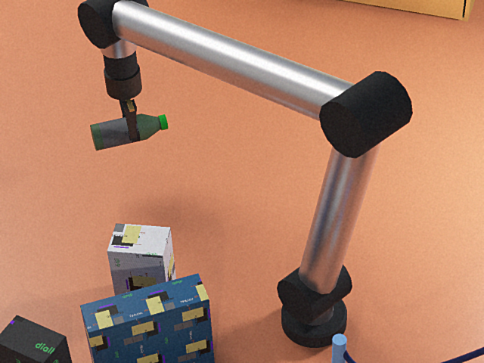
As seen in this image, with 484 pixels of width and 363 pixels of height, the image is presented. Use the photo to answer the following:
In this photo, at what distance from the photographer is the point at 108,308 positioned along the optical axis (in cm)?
171.1

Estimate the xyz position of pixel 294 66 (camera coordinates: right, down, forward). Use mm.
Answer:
(76, -167, 1560)

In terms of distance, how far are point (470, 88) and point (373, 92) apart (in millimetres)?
974

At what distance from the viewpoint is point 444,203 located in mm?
2107

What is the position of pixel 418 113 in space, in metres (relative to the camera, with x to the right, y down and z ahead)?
(0.378, -0.145, 2.306)

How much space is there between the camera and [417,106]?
7.626 ft

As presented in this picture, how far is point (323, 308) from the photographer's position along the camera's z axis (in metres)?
1.798

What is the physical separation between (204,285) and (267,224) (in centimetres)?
19.3

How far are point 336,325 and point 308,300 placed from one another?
106 mm

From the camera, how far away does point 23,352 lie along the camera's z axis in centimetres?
177.5

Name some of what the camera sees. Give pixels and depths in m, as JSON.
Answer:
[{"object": "bottle", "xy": [121, 132], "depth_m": 2.045}]

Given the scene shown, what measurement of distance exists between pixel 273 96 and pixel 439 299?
0.579 meters

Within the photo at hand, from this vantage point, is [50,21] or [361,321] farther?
[50,21]

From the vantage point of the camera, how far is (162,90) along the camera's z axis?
2.396 m

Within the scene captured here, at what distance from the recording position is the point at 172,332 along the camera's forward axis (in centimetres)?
174.2

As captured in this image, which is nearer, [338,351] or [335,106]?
[335,106]

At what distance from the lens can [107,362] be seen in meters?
1.738

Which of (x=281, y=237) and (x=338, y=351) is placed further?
(x=281, y=237)
